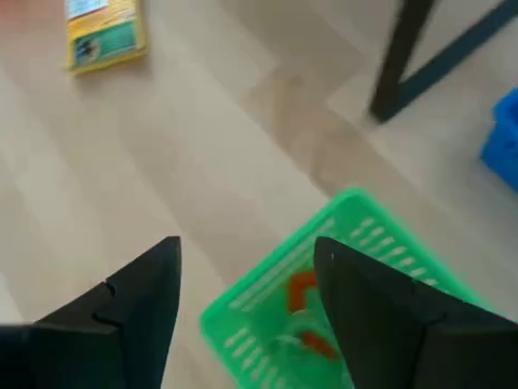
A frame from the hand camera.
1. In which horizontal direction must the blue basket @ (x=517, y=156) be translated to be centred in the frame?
Left.
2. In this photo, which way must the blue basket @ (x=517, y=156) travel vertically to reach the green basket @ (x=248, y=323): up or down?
Down.
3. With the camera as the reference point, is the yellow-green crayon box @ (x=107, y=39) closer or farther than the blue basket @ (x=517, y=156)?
Farther.
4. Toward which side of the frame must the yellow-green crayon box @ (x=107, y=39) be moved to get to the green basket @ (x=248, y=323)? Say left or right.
Right.
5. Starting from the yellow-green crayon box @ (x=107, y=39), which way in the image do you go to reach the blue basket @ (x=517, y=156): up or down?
Down.
